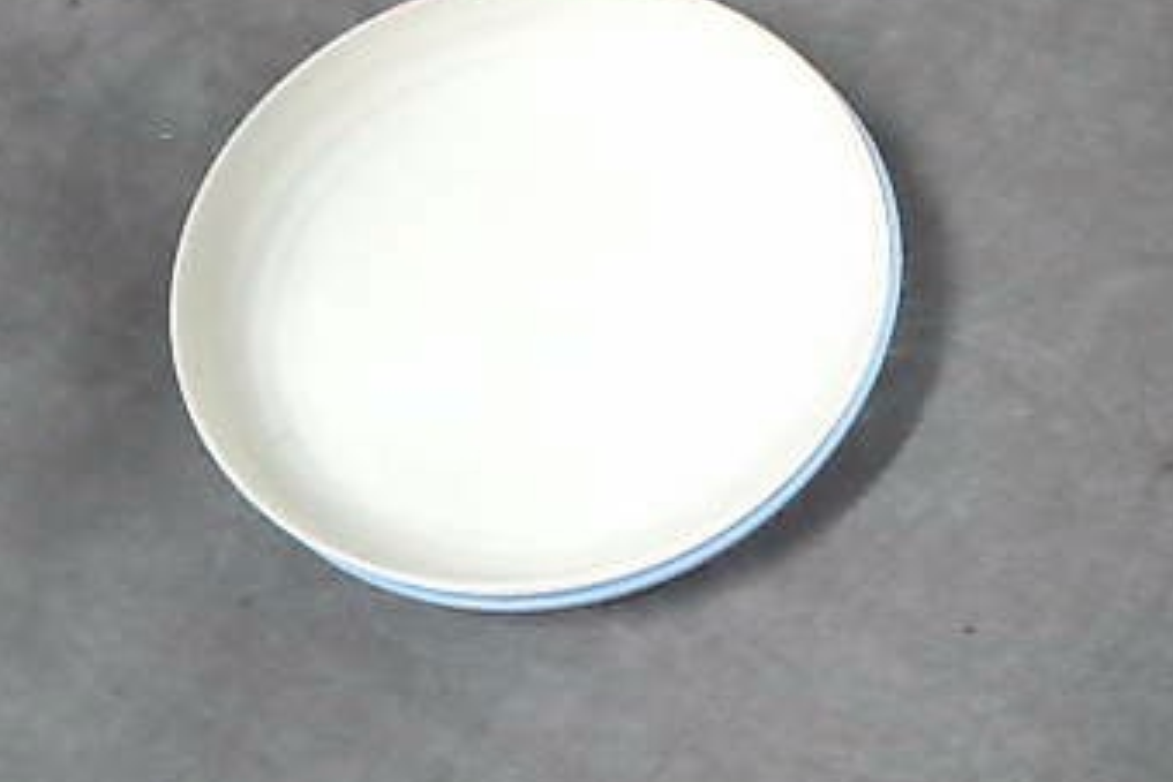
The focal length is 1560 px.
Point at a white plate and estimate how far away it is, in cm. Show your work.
Location: (534, 299)
Endpoints: (292, 531), (781, 42)
Apparent span = √((781 - 292)² + (531 - 42)²) = 692 px
Physical span ≈ 19.9 cm
Distance = focal length × physical span / apparent span = 1560 × 19.9 / 692 = 44.9 cm
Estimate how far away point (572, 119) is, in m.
0.479
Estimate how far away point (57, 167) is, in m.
0.524
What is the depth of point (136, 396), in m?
0.484
